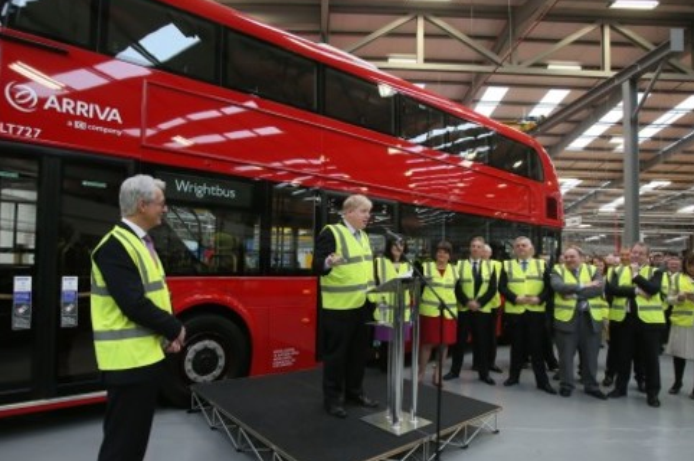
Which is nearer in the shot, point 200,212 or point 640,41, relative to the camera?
point 200,212

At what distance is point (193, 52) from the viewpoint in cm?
360

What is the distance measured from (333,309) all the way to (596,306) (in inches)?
131

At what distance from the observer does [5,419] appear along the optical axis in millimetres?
3185

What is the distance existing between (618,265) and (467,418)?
283cm

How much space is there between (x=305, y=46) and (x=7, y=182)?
2.91 m

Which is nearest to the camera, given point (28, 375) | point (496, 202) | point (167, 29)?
point (28, 375)

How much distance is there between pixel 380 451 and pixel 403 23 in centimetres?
816

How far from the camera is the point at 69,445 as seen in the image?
282 centimetres

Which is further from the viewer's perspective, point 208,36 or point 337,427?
point 208,36

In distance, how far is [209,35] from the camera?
3.71 metres

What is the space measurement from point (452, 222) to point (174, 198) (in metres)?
3.68

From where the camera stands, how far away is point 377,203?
4.78 metres

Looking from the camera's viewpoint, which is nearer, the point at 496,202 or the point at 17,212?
the point at 17,212

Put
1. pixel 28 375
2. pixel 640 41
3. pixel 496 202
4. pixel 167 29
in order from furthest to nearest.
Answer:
pixel 640 41 > pixel 496 202 > pixel 167 29 > pixel 28 375

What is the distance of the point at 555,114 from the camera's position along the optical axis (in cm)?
1227

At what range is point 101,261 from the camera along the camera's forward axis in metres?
1.72

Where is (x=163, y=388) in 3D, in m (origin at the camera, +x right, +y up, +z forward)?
(-1.59, -1.36, 3.48)

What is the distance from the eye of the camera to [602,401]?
4428mm

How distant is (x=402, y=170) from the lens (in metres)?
5.09

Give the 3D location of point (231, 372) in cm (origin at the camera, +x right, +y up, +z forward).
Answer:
(-107, -130, 374)

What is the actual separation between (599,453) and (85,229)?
4170mm

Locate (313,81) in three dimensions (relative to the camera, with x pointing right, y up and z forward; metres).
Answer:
(-0.36, 1.52, 4.37)
